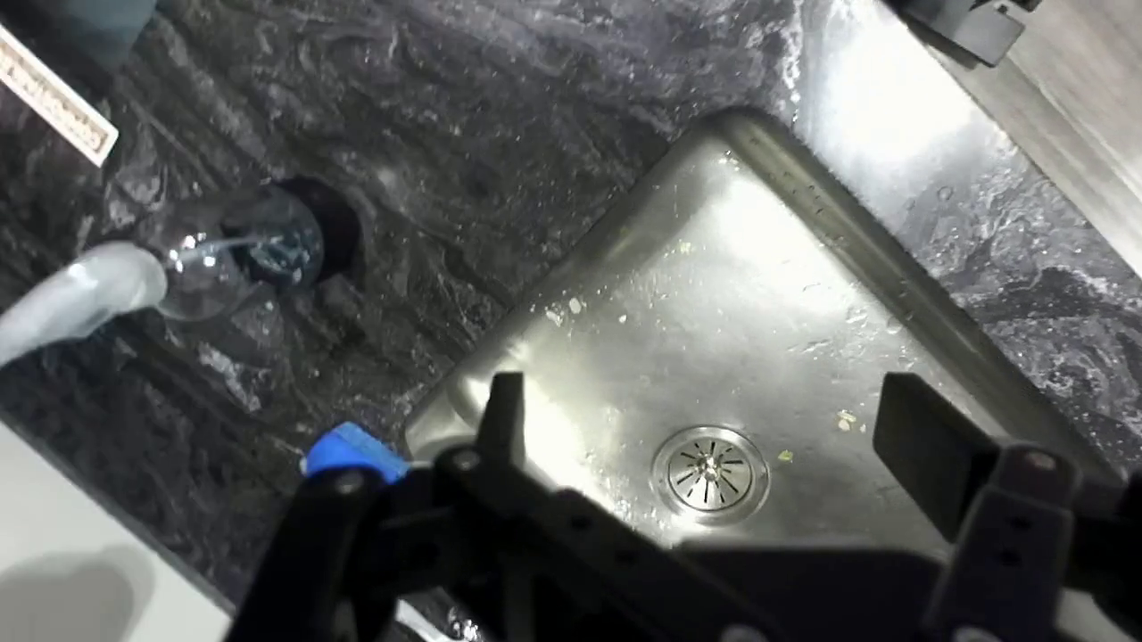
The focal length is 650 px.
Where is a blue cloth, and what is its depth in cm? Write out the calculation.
Pixel: (346, 448)
Edges: (311, 448), (398, 455)
Span in pixels = √((398 - 311)² + (455 - 448)²) = 87 px
Real span ≈ 6.9 cm
Distance from the camera = focal length × real span / span in pixels = 650 × 6.9 / 87 = 51.6 cm
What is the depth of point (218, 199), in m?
0.418
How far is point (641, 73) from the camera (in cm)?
41.5
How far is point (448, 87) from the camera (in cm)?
43.9
